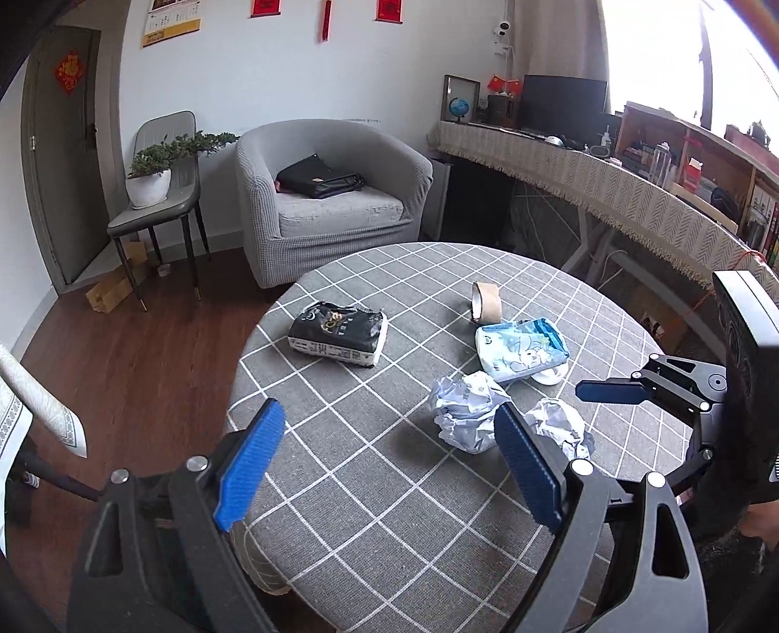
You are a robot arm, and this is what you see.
After the wrist spins the camera half a turn around its viewing axis, where would the plant at pixel (155,159) be relative to the crushed dark packet at pixel (350,335): left or right?
a. right b. left

a.

In the camera view, does sliding the plant at pixel (155,159) away from the crushed dark packet at pixel (350,335) mean moving it right or left?
a. right b. left

b.

Suppose the image is a map with north at the top. Is the grey armchair at pixel (293,233) north of the crushed dark packet at pixel (350,335)?
a. yes b. no

a.

If this photo were turned upside down, which would then appear higher in it: the grey armchair at pixel (293,233) or the crushed dark packet at pixel (350,335)?
a. the grey armchair b. the crushed dark packet

b.

